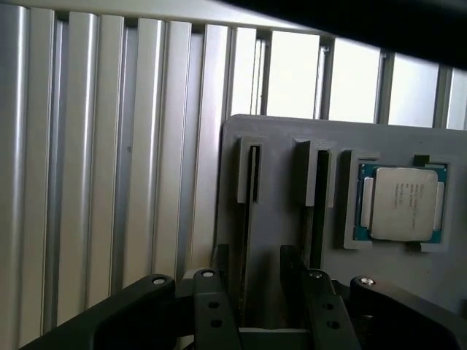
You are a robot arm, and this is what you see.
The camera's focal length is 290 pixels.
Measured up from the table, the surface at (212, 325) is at 10 cm.
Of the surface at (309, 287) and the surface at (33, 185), the surface at (33, 185) is lower.
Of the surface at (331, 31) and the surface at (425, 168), the surface at (331, 31) is lower.
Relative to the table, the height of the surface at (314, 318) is 10 cm.
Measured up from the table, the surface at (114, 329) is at 10 cm.
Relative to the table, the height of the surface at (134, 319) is 9 cm.
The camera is 18 cm above the table.
